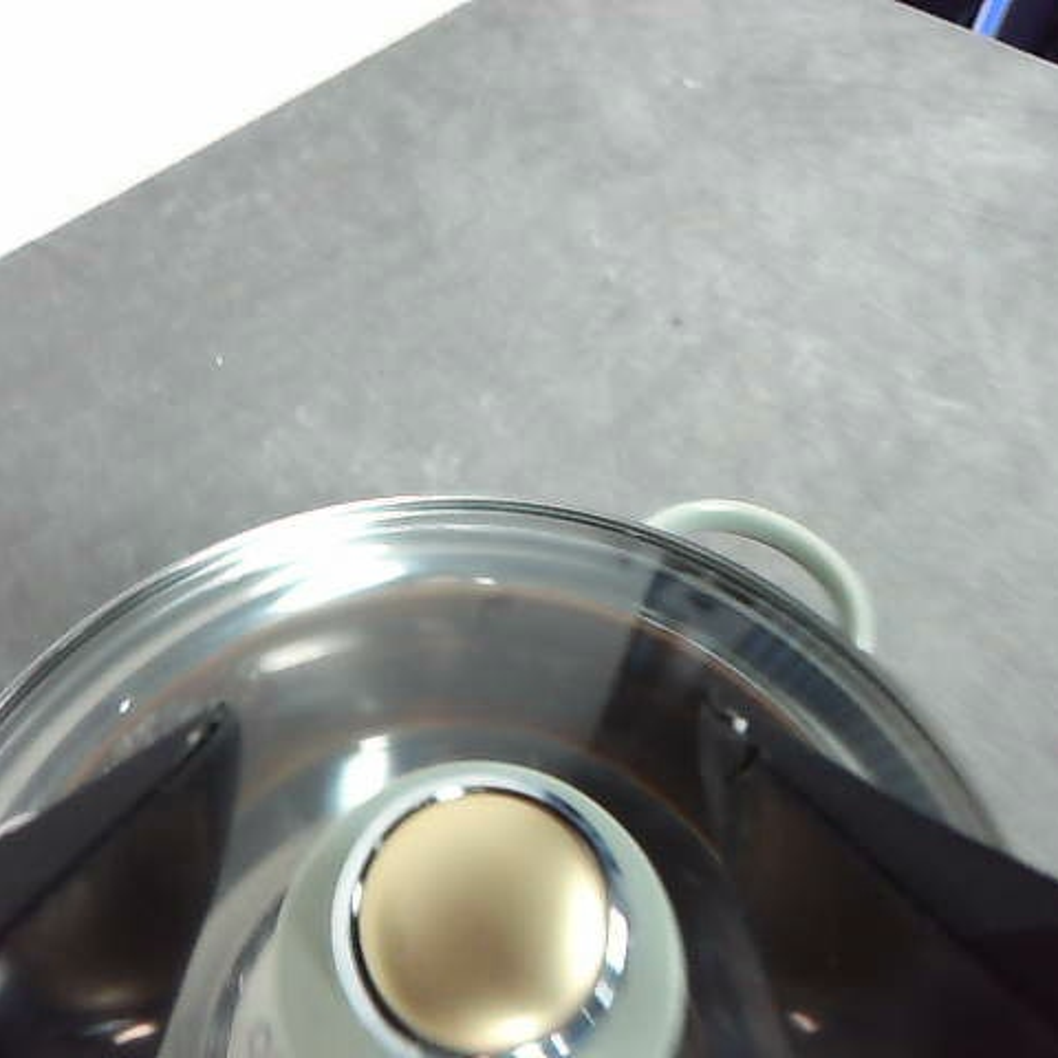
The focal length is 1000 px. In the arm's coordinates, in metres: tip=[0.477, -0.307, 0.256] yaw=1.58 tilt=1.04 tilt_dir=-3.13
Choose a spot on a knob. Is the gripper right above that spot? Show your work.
Knob: at (481, 913)
Where the gripper would land: (471, 843)
Gap right in the picture ~ 0.002 m
Gap up in the picture ~ -0.011 m
Picture right, in the arm's axes = (cos(yaw), sin(yaw)) = (cos(1.58), sin(1.58)) = (-0.009, 1.000)
Picture up, in the arm's axes = (-sin(yaw), cos(yaw)) = (-1.000, -0.009)
Move = gap right * picture right + gap up * picture up = 0.002 * (-0.009, 1.000) + (-0.011) * (-1.000, -0.009) = (0.011, 0.002) m
New position = tip + move = (0.477, -0.307) + (0.011, 0.002) = (0.488, -0.305) m
Distance to move = sqrt(0.011**2 + 0.002**2) = 0.011 m
Lined up (within 0.02 m)? 0.011 < 0.02, so yes
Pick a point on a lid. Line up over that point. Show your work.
Lid: at (408, 640)
Where the gripper would land: (471, 843)
Gap right in the picture ~ -0.016 m
Gap up in the picture ~ 0.082 m
Picture right, in the arm's axes = (cos(yaw), sin(yaw)) = (cos(1.58), sin(1.58)) = (-0.009, 1.000)
Picture up, in the arm's axes = (-sin(yaw), cos(yaw)) = (-1.000, -0.009)
Move = gap right * picture right + gap up * picture up = -0.016 * (-0.009, 1.000) + 0.082 * (-1.000, -0.009) = (-0.082, -0.017) m
New position = tip + move = (0.477, -0.307) + (-0.082, -0.017) = (0.395, -0.324) m
Distance to move = sqrt((-0.082)**2 + (-0.017)**2) = 0.084 m
Already lined up (within 0.02 m)? 0.084 >= 0.02, so no
